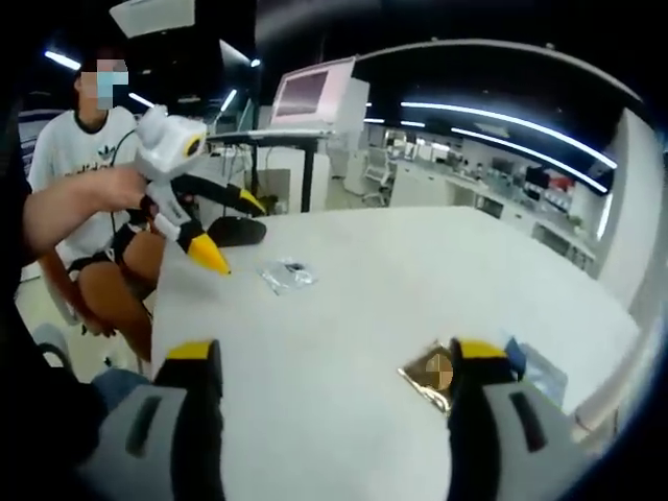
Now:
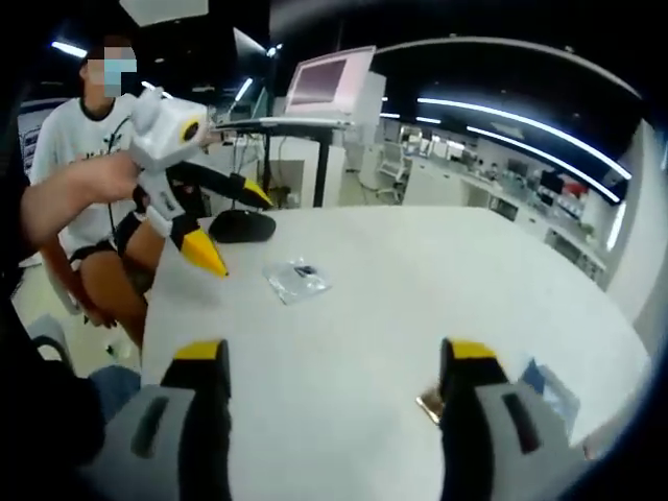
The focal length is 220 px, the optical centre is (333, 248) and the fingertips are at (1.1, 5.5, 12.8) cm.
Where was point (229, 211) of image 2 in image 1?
[222, 218]
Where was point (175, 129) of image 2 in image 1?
[181, 146]
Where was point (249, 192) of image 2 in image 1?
[244, 200]
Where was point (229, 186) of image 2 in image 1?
[225, 195]
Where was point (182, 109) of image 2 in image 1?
[188, 128]
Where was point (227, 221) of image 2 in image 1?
[222, 227]
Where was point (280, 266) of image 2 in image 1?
[272, 264]
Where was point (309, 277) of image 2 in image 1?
[298, 272]
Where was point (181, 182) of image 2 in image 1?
[181, 192]
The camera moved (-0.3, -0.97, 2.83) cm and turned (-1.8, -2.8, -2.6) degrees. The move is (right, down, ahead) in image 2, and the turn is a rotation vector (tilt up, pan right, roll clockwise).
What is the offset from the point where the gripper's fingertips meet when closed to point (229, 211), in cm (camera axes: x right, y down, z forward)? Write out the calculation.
In image 1: (222, 218)
Lens distortion: small
With the camera's turn undone = (222, 218) rotated by (1.8, 2.8, 2.6) degrees = (236, 207)
Shift in x = 236 − 229 = 7 px, too small to triangulate
Depth by eye ≈ 29.2 cm
Right of the camera ≈ -15.2 cm
Down from the camera ≈ -5.4 cm
From the fingertips = (right, down, depth) − fingertips = (-15.2, -5.4, 29.2) − (1.1, 5.5, 12.8) = (-16.3, -10.9, 16.4) cm
Between the fingers? no
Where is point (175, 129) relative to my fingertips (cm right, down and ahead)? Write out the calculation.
In image 1: (181, 146)
Lens distortion: too large to triangulate
Depth by eye ≈ 13.8 cm
Right of the camera ≈ -14.2 cm
Down from the camera ≈ -10.6 cm
From the fingertips = (right, down, depth) − fingertips = (-14.2, -10.6, 13.8) − (1.1, 5.5, 12.8) = (-15.3, -16.1, 1.0) cm
Between the fingers? no
